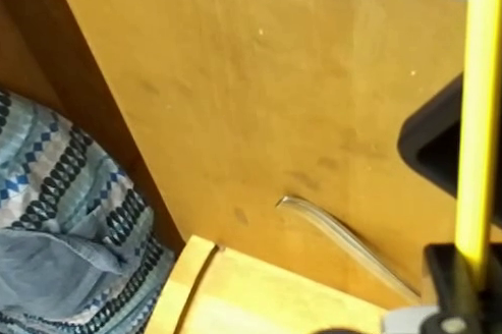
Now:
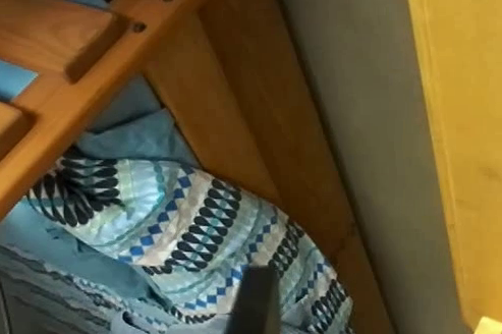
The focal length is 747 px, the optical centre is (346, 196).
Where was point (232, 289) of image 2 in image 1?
[9, 202]
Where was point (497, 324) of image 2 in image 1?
[206, 242]
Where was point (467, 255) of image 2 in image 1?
[158, 172]
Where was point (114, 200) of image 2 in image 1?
out of view
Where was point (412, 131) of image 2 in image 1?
hidden
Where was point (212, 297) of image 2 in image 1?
out of view
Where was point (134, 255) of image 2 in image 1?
out of view
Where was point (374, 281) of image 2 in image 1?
hidden
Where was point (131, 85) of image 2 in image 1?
out of view
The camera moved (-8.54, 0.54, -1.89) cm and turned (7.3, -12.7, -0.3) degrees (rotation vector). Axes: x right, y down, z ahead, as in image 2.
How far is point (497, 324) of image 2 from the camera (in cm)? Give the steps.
Match in image 1: (206, 242)
Lens distortion: small
Corrected for the turn = (206, 242) rotated by (-7.3, 12.7, 0.3) degrees = (372, 337)
Disparity in x = 372 − 497 = -125 px
Pixels from centre = 372 − 346 = 26 px
Depth = (focal length × move right − pixels from centre × move ahead) ÷ disparity = (747 × (-8.54) − 26 × (-1.89)) ÷ (-125) = (-6379.38 − (-49.14)) ÷ (-125) = -6330.24 ÷ (-125) = 50.6 cm
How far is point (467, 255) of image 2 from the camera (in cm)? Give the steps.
Match in image 1: (158, 172)
Lens distortion: small
Corrected for the turn = (158, 172) rotated by (-7.3, 12.7, 0.3) degrees = (327, 267)
Disparity in x = 327 − 467 = -140 px
Pixels from centre = 327 − 346 = -19 px
Depth = (focal length × move right − pixels from centre × move ahead) ÷ disparity = (747 × (-8.54) − (-19) × (-1.89)) ÷ (-140) = (-6379.38 − 35.91) ÷ (-140) = -6415.29 ÷ (-140) = 45.8 cm
